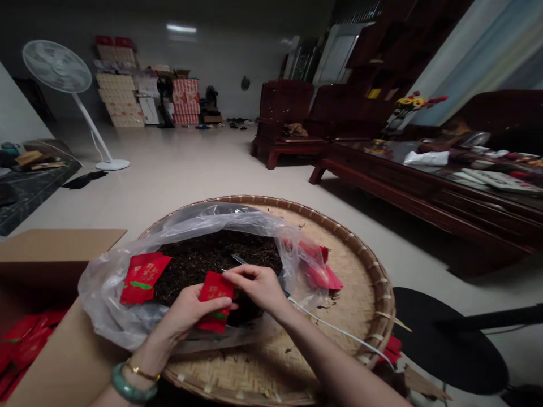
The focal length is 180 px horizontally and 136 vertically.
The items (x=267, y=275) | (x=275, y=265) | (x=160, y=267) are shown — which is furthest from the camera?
(x=275, y=265)

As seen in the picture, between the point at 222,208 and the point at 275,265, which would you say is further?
the point at 222,208

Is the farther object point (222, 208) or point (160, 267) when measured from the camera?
point (222, 208)

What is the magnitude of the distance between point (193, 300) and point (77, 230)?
61.0 centimetres

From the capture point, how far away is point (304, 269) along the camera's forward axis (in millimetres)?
479

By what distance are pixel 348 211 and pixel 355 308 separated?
1246 millimetres

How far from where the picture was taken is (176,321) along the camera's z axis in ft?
0.783

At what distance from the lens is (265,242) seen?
0.478 meters

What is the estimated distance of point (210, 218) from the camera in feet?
1.348

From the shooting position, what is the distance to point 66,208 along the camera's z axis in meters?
0.925

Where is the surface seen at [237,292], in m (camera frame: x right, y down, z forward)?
(-0.062, 0.214, 0.313)

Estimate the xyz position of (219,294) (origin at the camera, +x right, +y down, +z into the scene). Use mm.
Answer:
(-90, 208, 292)

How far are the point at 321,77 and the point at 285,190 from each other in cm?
381.1

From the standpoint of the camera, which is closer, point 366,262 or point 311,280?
point 311,280

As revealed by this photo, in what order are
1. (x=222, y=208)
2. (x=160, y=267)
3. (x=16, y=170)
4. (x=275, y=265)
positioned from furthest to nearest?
(x=16, y=170), (x=222, y=208), (x=275, y=265), (x=160, y=267)

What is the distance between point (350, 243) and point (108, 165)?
236.6 centimetres

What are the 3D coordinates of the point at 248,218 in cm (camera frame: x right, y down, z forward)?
(-6.5, 5.6, 47.8)

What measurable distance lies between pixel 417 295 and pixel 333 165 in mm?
1223

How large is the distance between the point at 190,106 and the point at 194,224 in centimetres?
483.6

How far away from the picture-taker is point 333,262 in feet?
1.984

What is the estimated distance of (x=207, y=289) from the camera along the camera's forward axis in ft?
0.951

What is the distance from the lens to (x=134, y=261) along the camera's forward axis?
13.56 inches

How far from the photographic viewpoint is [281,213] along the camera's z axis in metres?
0.765
